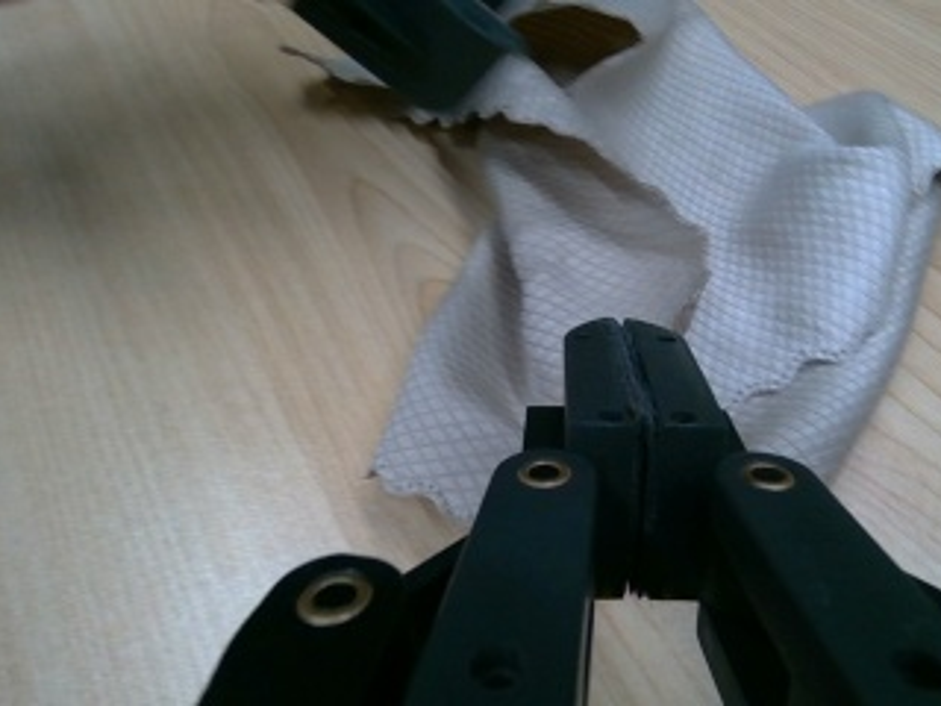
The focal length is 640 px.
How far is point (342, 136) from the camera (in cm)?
20.1
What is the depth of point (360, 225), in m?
0.18
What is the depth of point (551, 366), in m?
0.13
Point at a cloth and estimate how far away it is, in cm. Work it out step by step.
Pixel: (721, 213)
Edge pixels: (474, 248), (915, 300)
Span in pixels = √((915 − 474)² + (300 − 248)²) = 444 px
Real span ≈ 11.2 cm
Distance = focal length × real span ÷ span in pixels = 640 × 11.2 ÷ 444 = 16.1 cm
